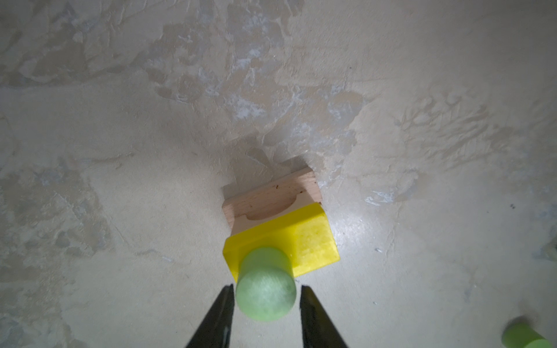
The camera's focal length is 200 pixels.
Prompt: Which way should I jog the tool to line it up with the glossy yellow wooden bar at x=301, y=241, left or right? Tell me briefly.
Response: I'm going with right.

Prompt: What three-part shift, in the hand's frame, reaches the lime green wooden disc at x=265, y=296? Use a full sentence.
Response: Go 0.000 m to the left, 0.001 m down and 0.006 m back.

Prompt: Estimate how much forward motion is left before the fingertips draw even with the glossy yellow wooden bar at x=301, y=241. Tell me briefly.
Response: Roughly 0.016 m.

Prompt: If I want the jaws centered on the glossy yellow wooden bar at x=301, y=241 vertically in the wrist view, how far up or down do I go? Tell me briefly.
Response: Moving 0.007 m up aligns it.

